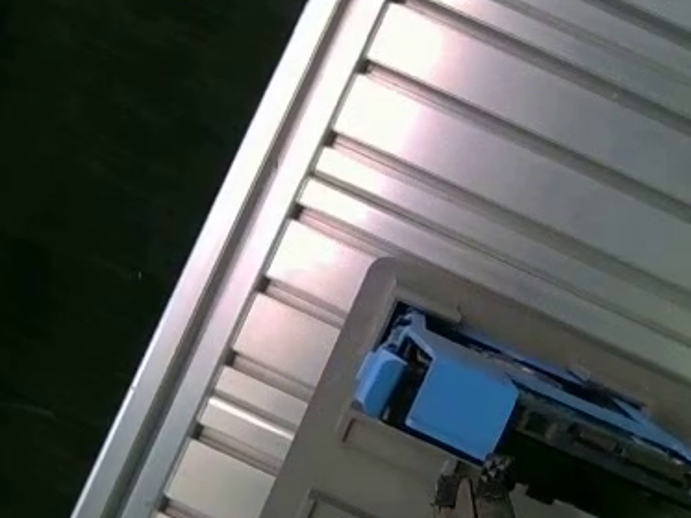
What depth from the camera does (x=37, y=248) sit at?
1.21 m

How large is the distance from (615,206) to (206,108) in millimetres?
920

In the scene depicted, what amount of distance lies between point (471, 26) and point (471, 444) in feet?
0.74

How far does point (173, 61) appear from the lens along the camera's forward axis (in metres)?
1.18

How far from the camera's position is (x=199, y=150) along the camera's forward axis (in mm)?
1173

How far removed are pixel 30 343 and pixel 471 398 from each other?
1145 millimetres

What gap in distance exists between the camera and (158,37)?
3.876 feet

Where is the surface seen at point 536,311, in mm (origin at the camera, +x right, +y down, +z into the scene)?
(93, 26, 350)

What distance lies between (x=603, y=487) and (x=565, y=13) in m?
0.24

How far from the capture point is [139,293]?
1191 mm

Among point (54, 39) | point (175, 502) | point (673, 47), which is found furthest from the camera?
point (54, 39)

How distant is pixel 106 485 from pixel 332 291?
0.475 ft

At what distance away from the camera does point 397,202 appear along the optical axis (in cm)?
35.8

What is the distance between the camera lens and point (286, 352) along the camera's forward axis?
14.39 inches

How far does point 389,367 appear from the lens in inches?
7.82

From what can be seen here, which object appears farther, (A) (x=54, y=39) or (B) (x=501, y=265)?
(A) (x=54, y=39)

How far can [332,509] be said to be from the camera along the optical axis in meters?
0.35

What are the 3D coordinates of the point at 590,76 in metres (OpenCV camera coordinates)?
(0.120, -0.089, 0.345)

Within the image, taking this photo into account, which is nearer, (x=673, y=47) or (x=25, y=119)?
(x=673, y=47)

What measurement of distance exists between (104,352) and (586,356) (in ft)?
3.24

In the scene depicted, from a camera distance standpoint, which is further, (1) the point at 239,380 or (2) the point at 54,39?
(2) the point at 54,39

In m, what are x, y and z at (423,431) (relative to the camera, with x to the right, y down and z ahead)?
(0.022, 0.048, 0.204)

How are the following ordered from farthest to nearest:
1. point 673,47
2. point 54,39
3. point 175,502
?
point 54,39, point 175,502, point 673,47
